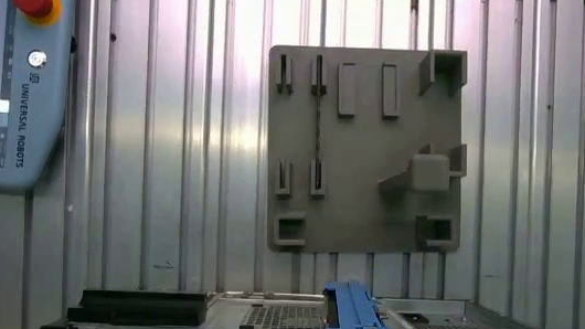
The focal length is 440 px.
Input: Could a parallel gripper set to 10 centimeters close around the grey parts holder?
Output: nope
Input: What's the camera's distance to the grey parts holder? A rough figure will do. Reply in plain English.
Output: About 47 centimeters from the camera.
